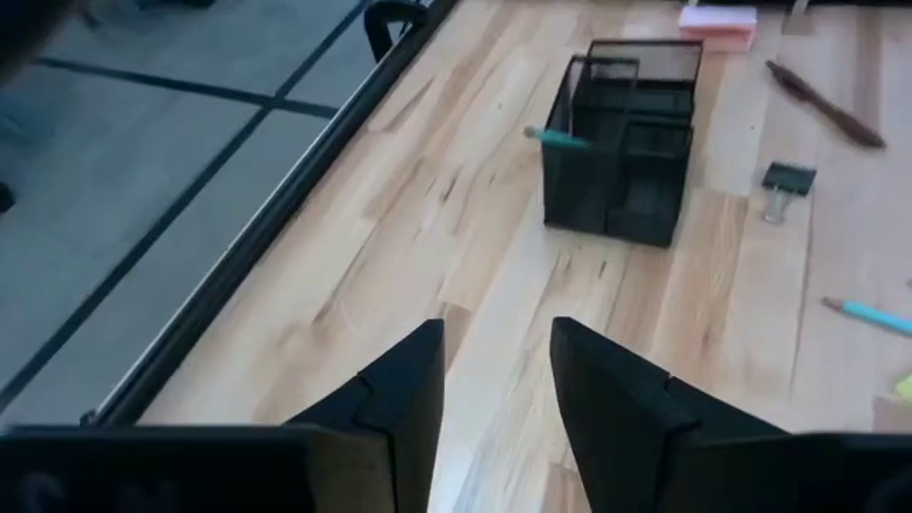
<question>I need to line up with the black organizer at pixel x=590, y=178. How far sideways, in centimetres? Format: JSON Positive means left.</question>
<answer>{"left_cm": -8.7}</answer>
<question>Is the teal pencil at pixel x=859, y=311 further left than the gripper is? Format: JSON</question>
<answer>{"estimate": false}</answer>
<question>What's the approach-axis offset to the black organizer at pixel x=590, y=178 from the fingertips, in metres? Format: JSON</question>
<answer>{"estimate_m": 0.248}</answer>
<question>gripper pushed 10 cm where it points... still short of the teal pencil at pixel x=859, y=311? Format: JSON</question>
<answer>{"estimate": true}</answer>
